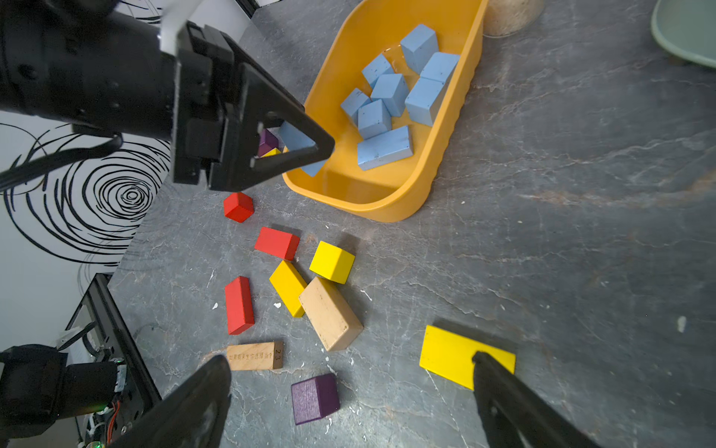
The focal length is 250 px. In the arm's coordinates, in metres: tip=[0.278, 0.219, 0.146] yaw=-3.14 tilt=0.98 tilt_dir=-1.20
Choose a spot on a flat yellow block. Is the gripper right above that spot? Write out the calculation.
Flat yellow block: pixel (449, 353)
Spot straight below the gripper: (425, 356)
Offset right in the picture ≈ 0.018 m
Offset up in the picture ≈ 0.003 m
Picture right, in the arm's axes = (cos(yaw), sin(yaw)) = (cos(-3.14), sin(-3.14)) = (-1.000, -0.002)
Picture up, in the arm's axes = (-sin(yaw), cos(yaw)) = (0.002, -1.000)
Move = offset right × picture right + offset up × picture up = 0.018 × (-1.000, -0.002) + 0.003 × (0.002, -1.000) = (-0.018, -0.003) m
Goal = tip + move = (0.278, 0.219) + (-0.018, -0.003) = (0.260, 0.216) m
Distance to move = √((-0.018)² + (-0.003)²) = 0.018 m
Lined up (within 0.02 m)? 0.018 < 0.02, so yes
